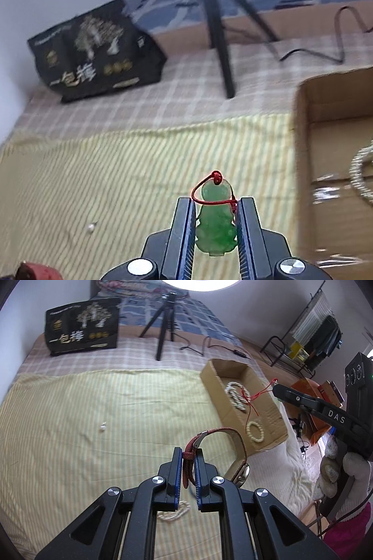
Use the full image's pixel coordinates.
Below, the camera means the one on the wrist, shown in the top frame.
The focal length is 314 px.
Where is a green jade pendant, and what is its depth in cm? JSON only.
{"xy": [216, 228], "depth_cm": 11.8}
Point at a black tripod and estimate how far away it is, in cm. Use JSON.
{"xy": [215, 21], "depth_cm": 40.1}
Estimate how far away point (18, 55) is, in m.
0.610
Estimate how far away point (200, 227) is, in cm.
12.1
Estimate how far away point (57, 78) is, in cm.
52.9
